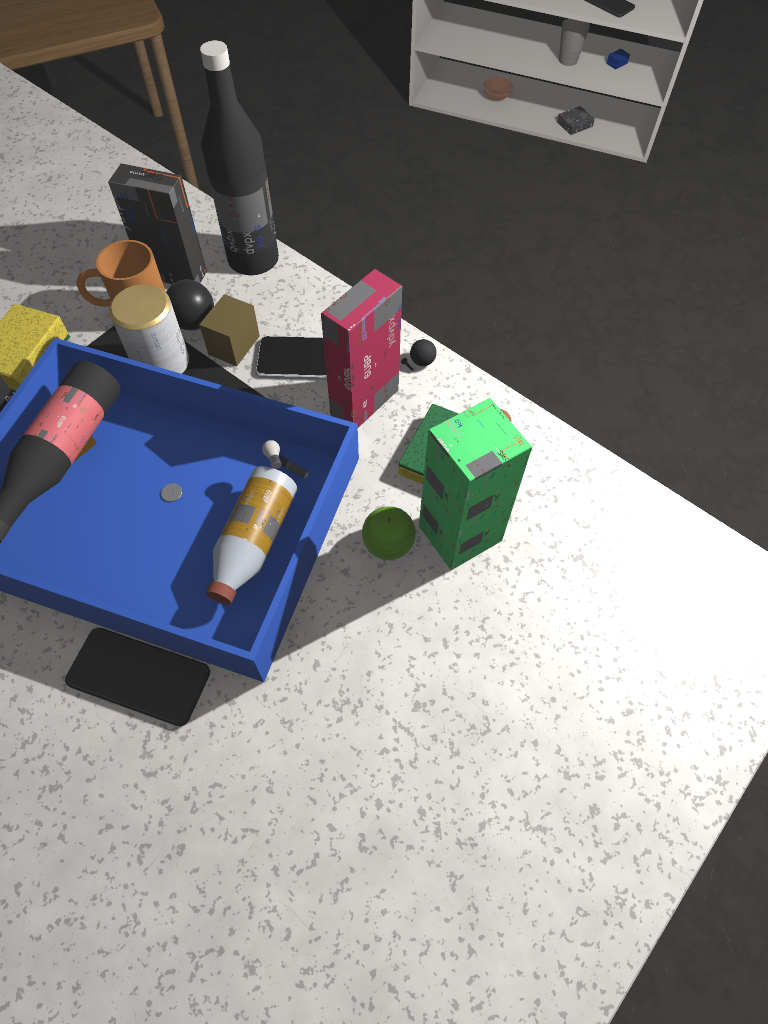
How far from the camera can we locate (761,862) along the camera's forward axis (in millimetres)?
1313

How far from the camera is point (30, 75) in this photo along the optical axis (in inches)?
95.26

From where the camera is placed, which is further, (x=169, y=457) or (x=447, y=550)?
(x=169, y=457)

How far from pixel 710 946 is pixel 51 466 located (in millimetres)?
1276

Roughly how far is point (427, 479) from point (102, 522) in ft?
1.30

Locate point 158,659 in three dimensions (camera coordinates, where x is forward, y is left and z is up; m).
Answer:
(0.800, 0.242, -0.158)

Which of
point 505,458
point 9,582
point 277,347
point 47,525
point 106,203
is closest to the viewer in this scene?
point 505,458

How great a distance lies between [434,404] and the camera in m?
0.94

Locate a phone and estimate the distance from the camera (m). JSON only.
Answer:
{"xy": [138, 676], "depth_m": 0.791}

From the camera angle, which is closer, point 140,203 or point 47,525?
point 47,525

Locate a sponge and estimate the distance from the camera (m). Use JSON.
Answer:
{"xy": [25, 341], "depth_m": 0.970}

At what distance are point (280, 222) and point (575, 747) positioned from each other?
1.76m

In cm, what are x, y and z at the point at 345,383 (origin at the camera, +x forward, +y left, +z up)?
(87.7, 4.5, 15.1)

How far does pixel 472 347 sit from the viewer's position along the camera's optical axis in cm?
187.8

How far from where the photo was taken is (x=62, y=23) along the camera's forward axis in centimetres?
174.8

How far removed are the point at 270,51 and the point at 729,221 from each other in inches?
62.29

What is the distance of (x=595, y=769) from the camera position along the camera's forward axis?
75.6 centimetres

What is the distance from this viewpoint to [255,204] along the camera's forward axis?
3.242 ft

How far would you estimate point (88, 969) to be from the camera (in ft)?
2.20
